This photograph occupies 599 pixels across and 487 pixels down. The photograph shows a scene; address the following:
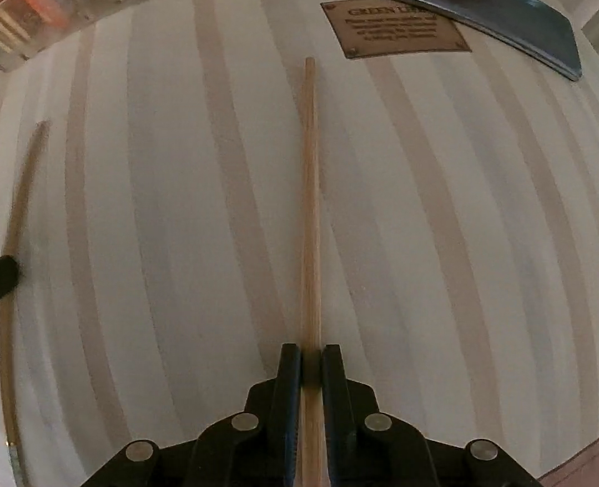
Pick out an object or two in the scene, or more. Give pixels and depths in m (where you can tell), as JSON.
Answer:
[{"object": "brown plaque", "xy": [392, 28], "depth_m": 0.156}, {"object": "dark phone", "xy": [468, 14]}, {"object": "lighter chopstick", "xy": [311, 200], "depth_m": 0.137}]

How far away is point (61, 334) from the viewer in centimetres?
13.2

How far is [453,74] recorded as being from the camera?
14.8 centimetres

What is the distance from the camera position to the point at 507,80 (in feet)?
0.487

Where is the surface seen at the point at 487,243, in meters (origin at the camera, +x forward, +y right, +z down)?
(0.134, 0.081, -0.001)

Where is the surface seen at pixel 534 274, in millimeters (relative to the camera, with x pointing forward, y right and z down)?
(131, 108, 13)

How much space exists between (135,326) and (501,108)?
203 mm

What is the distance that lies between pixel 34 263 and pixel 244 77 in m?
0.142

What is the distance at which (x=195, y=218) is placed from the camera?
0.140 metres

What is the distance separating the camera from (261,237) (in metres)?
0.137

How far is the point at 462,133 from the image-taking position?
14.3cm

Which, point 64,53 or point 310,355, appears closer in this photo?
point 310,355

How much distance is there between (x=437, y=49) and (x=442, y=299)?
0.130 m

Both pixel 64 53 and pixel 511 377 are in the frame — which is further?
pixel 64 53

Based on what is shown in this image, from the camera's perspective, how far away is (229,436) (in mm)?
74

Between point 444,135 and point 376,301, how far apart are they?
8.2 cm

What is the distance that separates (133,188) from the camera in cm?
14.6
